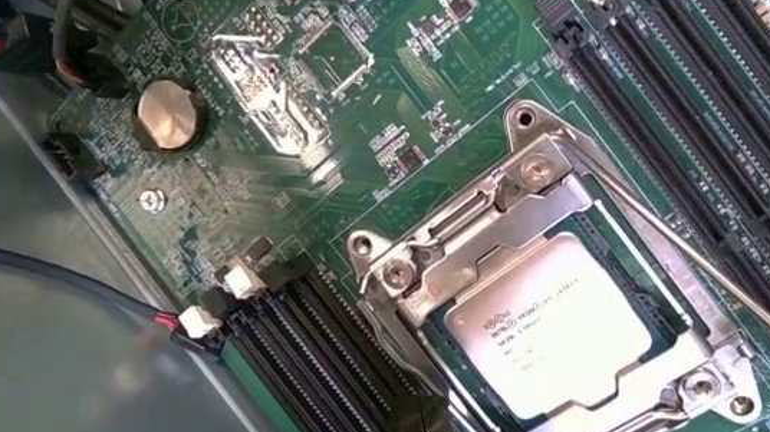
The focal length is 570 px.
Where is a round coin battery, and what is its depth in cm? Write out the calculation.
Pixel: (170, 112)
Edges: (144, 88), (198, 142)
Span in pixels = sqrt((198 - 144)^2 + (142 - 88)^2) = 76 px
Actual span ≈ 2.3 cm
Distance = focal length * actual span / span in pixels = 570 * 2.3 / 76 = 17.2 cm
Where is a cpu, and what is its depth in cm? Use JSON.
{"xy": [548, 327], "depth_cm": 15.0}
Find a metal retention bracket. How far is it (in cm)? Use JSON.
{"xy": [469, 231], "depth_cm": 15.2}
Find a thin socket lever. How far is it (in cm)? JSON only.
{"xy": [720, 282], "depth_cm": 14.1}
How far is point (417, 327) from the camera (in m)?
0.161
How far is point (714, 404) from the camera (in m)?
0.145
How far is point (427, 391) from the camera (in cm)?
17.1
